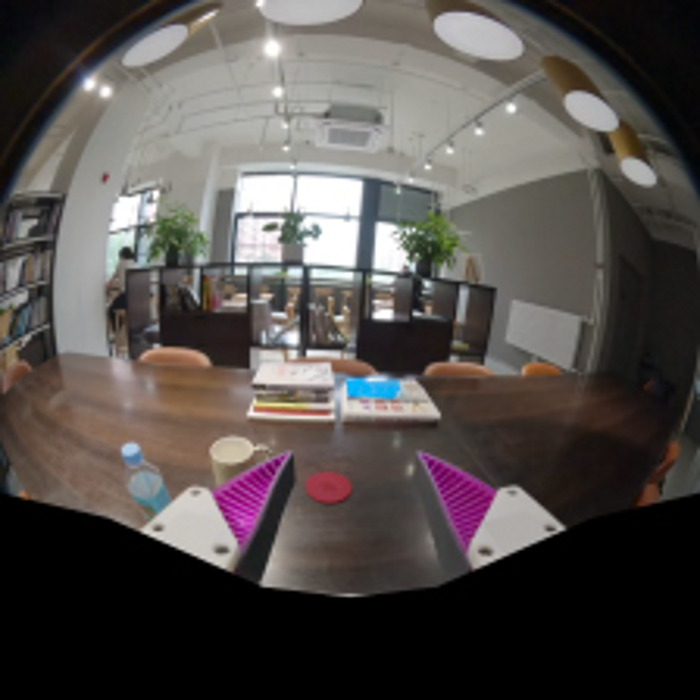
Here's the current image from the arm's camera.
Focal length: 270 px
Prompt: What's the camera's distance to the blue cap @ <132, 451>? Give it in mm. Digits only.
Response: 249

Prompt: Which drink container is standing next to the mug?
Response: A clear plastic bottle

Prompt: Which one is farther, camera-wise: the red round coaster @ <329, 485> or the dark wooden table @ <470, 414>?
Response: dark wooden table

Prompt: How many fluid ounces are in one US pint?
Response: 16 fluid ounces

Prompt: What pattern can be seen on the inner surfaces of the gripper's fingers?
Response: They have rows of parallel ridges in bright magenta.

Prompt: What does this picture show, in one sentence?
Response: A two-fingered gripper reaches over a dark wooden table holding a few everyday items, in a bright room with bookshelves, plants and large windows.

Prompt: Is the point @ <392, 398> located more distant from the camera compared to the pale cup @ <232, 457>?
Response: yes

